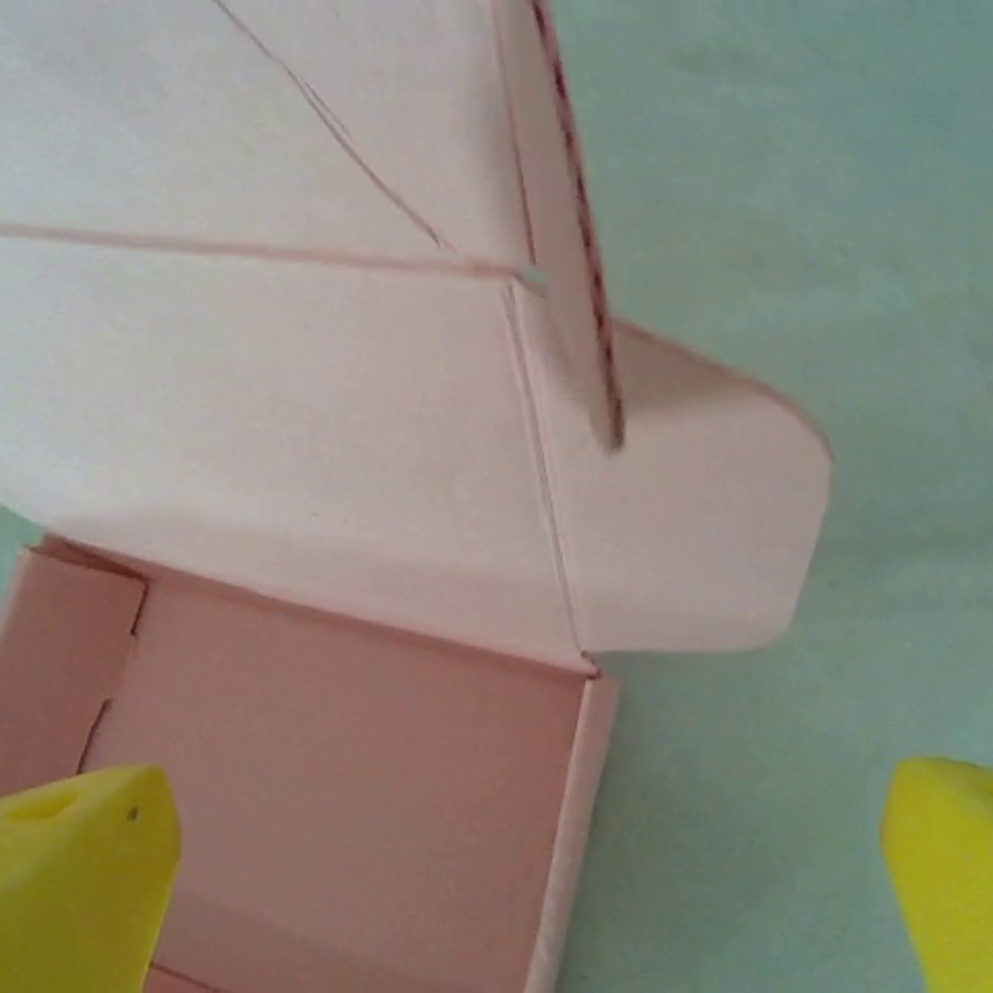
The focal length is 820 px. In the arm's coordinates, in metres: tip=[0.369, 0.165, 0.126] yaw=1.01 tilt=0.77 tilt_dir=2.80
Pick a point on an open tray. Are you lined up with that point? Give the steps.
Open tray: at (340, 787)
Spot straight below the gripper: (620, 769)
Offset right in the image ≈ -0.074 m
Offset up in the image ≈ -0.004 m
Image right, in the arm's axes = (cos(yaw), sin(yaw)) = (cos(1.01), sin(1.01)) = (0.532, 0.847)
Image up, in the arm's axes = (-sin(yaw), cos(yaw)) = (-0.847, 0.532)
Move = offset right * image right + offset up * image up = -0.074 * (0.532, 0.847) + (-0.004) * (-0.847, 0.532) = (-0.036, -0.065) m
Goal = tip + move = (0.369, 0.165) + (-0.036, -0.065) = (0.333, 0.100) m
Length of the move = sqrt((-0.036)^2 + (-0.065)^2) = 0.074 m
Lined up (within 0.02 m)? 0.074 >= 0.02, so no
